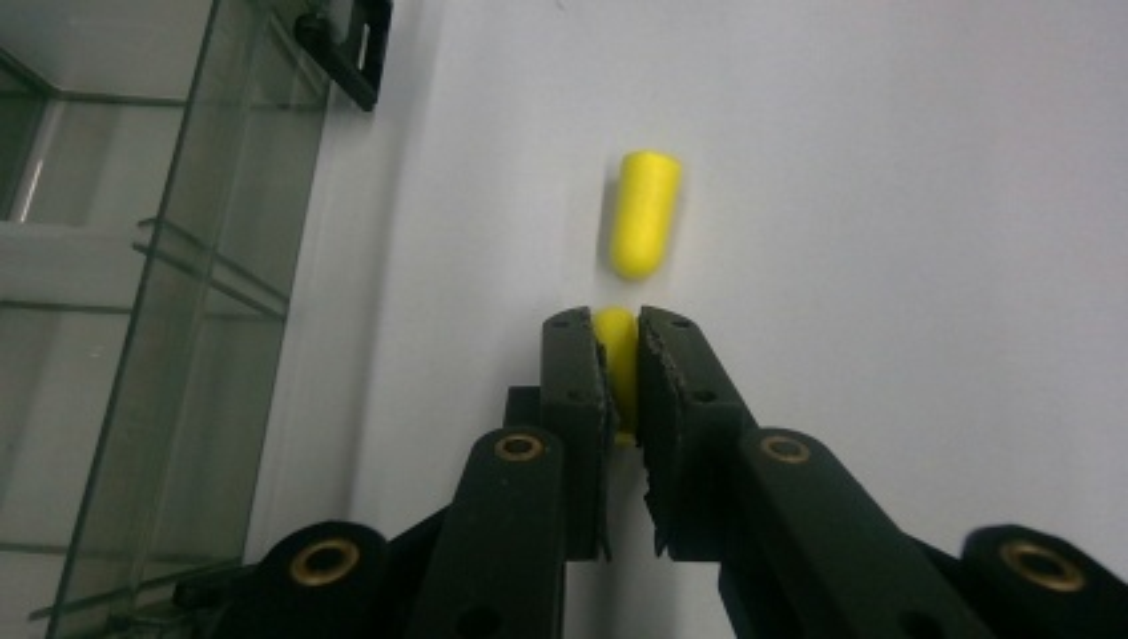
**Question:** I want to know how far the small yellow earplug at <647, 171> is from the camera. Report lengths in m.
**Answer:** Roughly 0.115m.

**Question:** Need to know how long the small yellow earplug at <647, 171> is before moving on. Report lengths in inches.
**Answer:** Roughly 1.0in.

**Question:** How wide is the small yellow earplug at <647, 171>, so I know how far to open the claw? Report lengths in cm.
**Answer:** Roughly 1.1cm.

